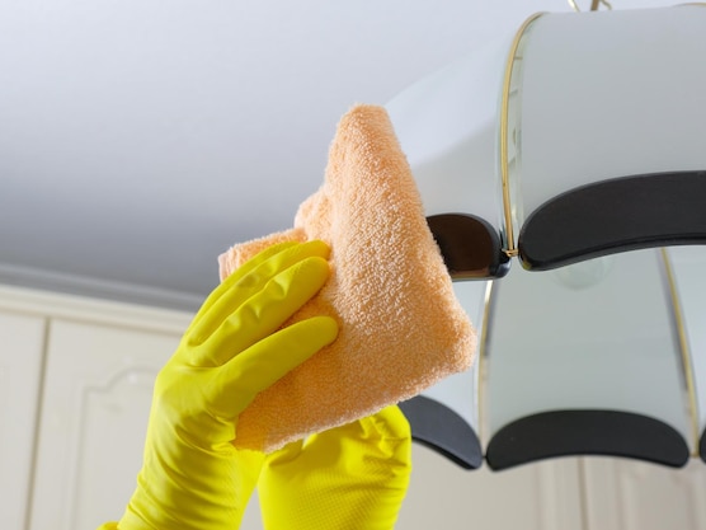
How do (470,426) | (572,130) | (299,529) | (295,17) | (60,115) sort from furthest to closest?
(60,115) → (295,17) → (470,426) → (299,529) → (572,130)

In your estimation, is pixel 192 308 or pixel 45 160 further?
pixel 192 308

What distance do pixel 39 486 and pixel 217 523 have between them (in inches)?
40.4

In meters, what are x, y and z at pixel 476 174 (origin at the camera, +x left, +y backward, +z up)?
(-0.08, -0.59, 0.06)

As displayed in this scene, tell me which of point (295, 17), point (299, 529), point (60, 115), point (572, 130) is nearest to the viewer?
point (572, 130)

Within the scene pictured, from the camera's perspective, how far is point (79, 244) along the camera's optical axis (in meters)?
1.93

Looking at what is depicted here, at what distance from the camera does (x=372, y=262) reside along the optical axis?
0.55m

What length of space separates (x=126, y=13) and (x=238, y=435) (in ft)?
2.50

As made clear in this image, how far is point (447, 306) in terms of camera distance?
52 centimetres

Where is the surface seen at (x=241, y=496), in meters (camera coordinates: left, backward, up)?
(0.08, -0.73, -0.18)

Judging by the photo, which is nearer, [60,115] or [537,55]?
[537,55]

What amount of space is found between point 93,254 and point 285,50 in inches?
34.5

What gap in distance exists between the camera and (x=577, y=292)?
0.95m

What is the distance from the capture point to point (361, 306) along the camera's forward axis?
562mm

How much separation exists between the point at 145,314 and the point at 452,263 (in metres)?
1.30

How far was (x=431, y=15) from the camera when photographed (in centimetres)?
123

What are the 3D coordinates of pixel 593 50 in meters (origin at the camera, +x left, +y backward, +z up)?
(-0.15, -0.59, 0.13)

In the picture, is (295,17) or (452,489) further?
(452,489)

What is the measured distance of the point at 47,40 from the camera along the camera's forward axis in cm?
125

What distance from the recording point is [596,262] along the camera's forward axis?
0.85 metres

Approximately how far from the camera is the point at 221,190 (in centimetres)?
172

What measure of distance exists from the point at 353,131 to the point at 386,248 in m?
0.09

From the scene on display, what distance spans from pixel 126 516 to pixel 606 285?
0.51m
